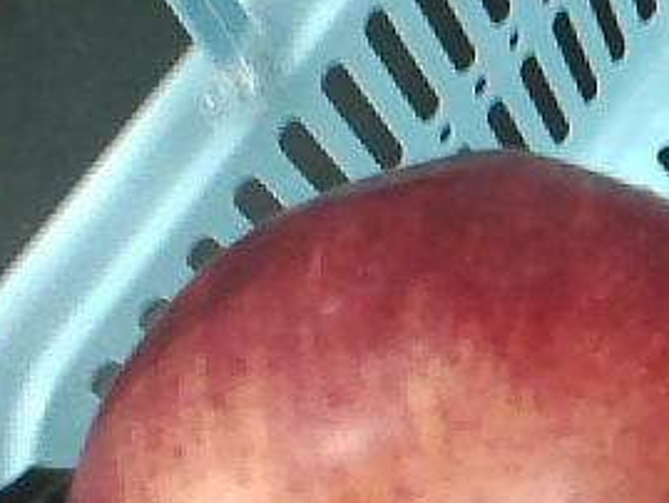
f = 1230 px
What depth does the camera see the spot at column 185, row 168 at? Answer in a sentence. The distance between the lens and the spot at column 185, row 168 is 10.1 inches.
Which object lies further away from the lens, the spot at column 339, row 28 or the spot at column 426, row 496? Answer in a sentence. Measured from the camera, the farther of the spot at column 339, row 28 and the spot at column 426, row 496 is the spot at column 339, row 28.
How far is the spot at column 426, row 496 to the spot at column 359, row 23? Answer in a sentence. The 3D distance between the spot at column 426, row 496 and the spot at column 359, row 23 comes to 7.6 inches.
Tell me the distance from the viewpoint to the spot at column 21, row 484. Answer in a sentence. Measured from the camera, the spot at column 21, row 484 is 4.4 inches away.
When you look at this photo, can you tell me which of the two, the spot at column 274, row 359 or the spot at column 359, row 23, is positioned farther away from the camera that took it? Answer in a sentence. Of the pair the spot at column 274, row 359 and the spot at column 359, row 23, the one farther out is the spot at column 359, row 23.
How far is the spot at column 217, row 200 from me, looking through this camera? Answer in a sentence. The distance between the lens and the spot at column 217, row 200 is 10.2 inches.
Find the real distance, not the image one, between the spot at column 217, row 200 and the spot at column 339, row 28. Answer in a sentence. The spot at column 217, row 200 and the spot at column 339, row 28 are 1.8 inches apart.
